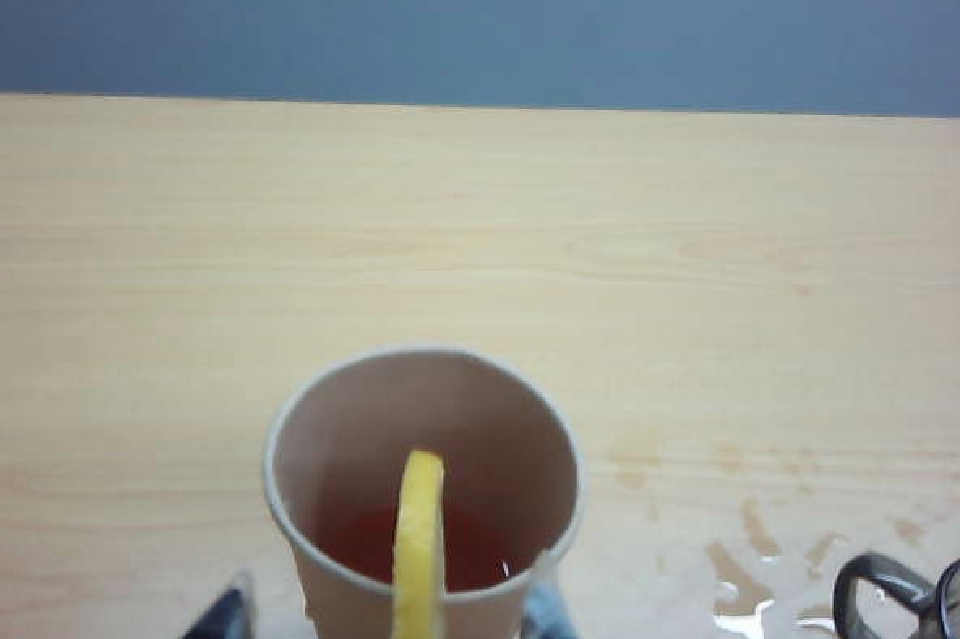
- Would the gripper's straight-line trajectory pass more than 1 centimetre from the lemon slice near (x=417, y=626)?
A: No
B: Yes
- B
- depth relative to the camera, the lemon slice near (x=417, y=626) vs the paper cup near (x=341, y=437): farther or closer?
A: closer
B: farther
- A
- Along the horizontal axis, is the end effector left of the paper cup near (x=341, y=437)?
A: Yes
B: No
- B
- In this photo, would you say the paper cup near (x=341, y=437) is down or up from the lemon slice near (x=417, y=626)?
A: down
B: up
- B
